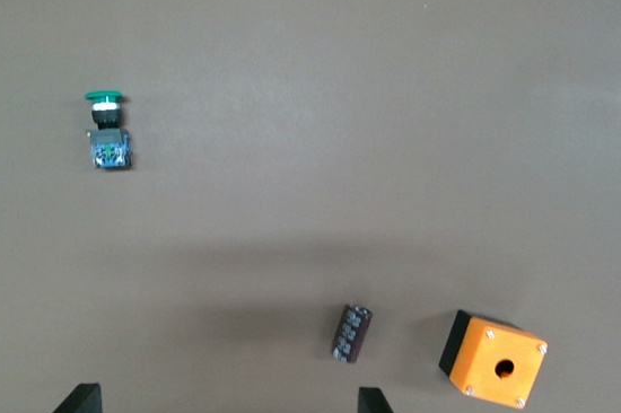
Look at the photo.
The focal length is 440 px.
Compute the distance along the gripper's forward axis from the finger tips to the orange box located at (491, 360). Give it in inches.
11
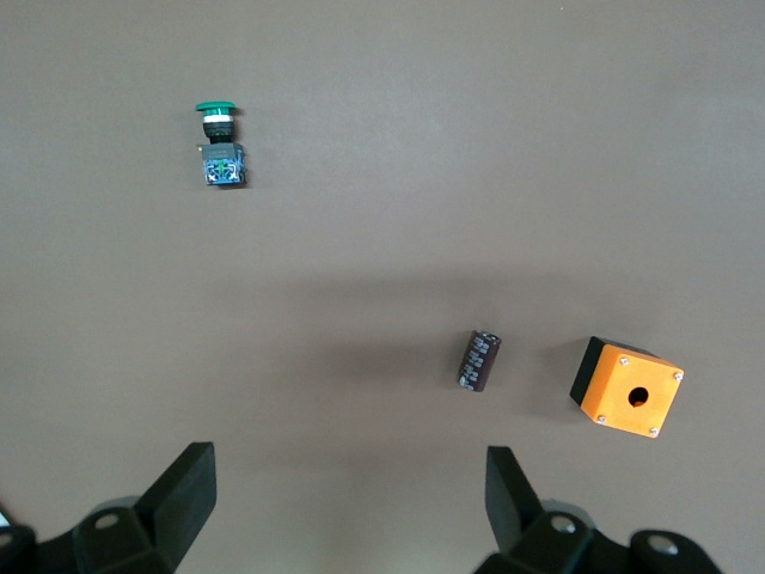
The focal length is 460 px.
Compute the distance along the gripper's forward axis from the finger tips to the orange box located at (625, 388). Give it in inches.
11
